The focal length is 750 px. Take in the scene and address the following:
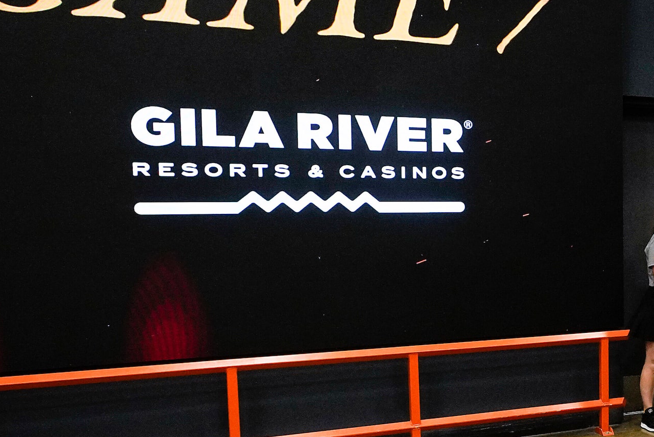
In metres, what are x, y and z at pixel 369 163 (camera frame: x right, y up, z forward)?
(0.27, 0.34, 4.59)

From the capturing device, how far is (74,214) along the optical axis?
14.0 feet

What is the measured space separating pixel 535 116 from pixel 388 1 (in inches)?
48.5

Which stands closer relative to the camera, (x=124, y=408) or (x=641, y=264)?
(x=124, y=408)

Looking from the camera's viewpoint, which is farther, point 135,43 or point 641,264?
point 641,264

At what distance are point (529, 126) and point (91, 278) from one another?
2784mm

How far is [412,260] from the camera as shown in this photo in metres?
4.71

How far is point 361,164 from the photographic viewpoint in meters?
4.58

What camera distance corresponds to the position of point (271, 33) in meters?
4.40

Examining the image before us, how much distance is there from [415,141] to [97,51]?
6.16 feet

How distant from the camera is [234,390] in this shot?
4.32 m

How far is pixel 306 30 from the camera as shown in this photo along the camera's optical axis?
14.6 ft

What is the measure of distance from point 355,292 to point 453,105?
4.31 ft

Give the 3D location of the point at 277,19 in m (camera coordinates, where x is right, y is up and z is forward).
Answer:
(-0.28, 1.16, 4.40)

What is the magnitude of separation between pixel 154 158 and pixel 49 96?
24.1 inches

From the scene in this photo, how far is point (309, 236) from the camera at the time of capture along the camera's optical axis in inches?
179

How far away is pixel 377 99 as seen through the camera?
180 inches

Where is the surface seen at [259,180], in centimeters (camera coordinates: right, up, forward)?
(-38, 23, 445)

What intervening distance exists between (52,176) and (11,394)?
45.6 inches

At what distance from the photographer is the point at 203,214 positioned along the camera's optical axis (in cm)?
440
